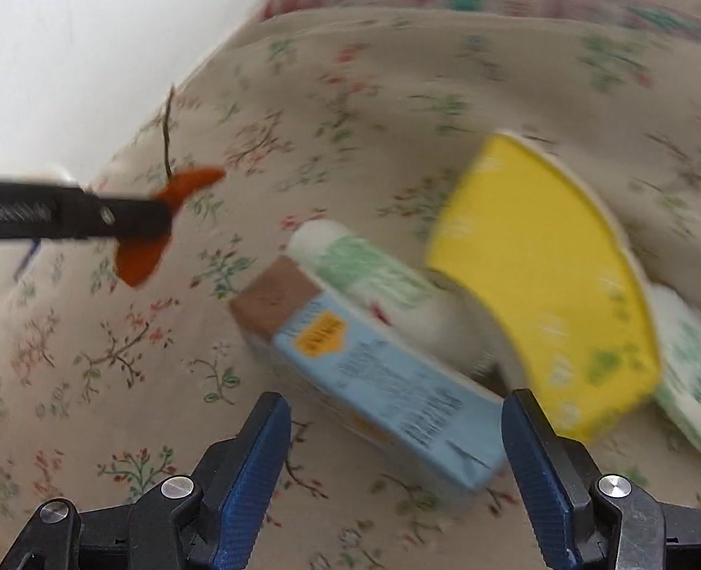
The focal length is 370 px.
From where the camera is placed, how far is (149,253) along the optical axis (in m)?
0.18

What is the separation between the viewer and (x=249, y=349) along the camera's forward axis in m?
0.21

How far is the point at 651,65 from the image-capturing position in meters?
0.12

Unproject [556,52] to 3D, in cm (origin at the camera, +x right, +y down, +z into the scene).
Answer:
(8.3, -9.7, 13.9)

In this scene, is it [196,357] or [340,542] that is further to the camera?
[196,357]

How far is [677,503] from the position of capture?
12.7cm

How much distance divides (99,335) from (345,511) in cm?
18.2

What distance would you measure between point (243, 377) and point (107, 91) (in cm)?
73.6

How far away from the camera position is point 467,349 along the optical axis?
0.15 m

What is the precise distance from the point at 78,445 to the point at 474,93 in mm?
283

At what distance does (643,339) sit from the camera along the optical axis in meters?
0.13

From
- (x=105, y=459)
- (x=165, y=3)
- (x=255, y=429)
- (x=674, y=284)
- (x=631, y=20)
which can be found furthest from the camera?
(x=165, y=3)

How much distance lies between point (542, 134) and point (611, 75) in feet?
0.14

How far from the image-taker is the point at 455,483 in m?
0.12

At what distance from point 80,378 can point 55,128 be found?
59.9 cm

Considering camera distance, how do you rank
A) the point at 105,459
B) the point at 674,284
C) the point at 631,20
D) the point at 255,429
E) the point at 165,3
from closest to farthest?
the point at 255,429 → the point at 631,20 → the point at 674,284 → the point at 105,459 → the point at 165,3

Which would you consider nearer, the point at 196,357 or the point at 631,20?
the point at 631,20

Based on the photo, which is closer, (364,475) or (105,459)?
(364,475)

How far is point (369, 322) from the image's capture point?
0.14m

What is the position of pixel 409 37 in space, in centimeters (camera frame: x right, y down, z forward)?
(2.6, -11.9, 17.5)

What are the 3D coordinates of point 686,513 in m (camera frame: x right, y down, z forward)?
(0.066, 0.048, 0.055)

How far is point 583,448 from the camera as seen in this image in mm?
79

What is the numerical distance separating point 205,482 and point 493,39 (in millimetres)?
189
